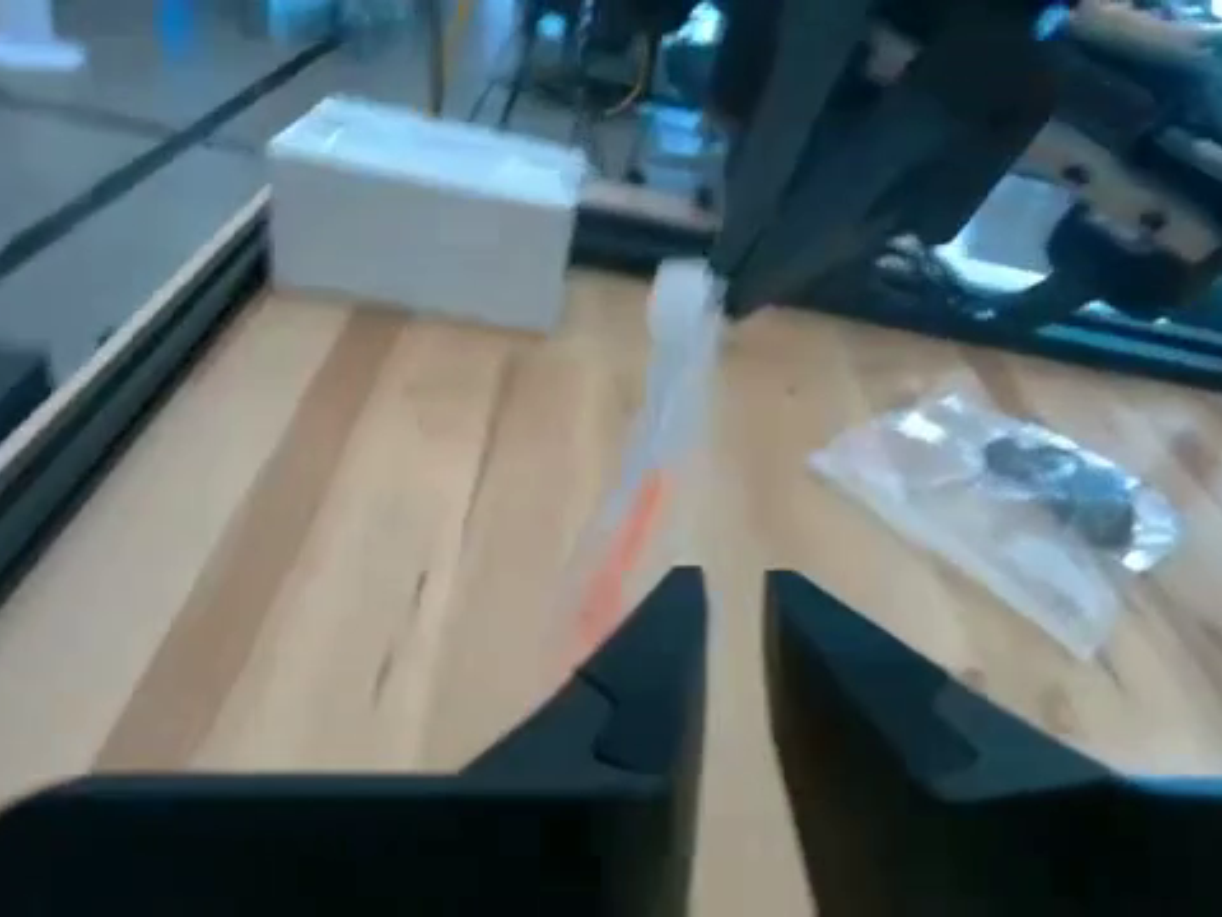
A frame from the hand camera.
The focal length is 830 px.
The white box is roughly 15.3 centimetres across.
